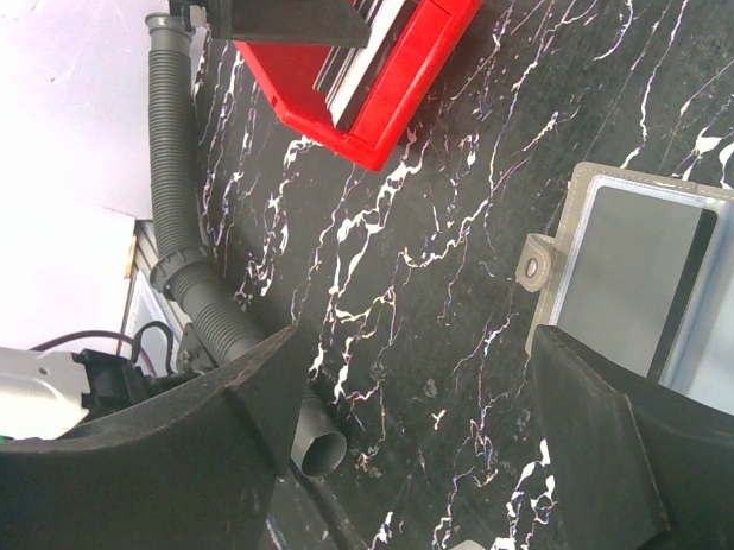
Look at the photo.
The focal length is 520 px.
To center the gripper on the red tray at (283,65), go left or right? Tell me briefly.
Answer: I'm going with left.
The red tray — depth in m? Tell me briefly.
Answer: 0.337 metres from the camera.
